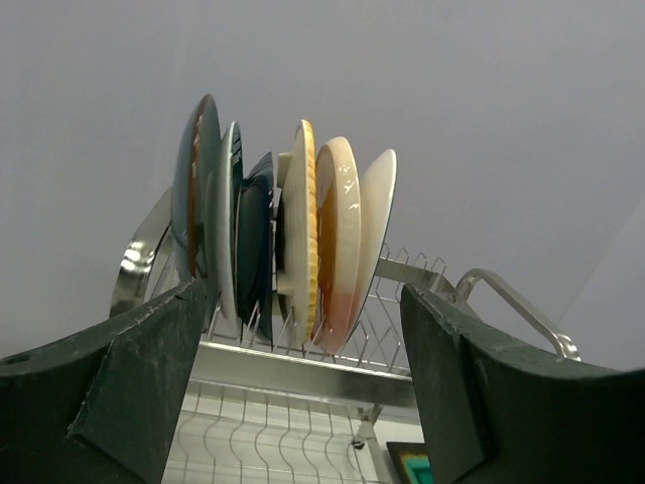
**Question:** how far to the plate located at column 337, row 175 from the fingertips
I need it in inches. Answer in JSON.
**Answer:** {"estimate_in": 7.1}

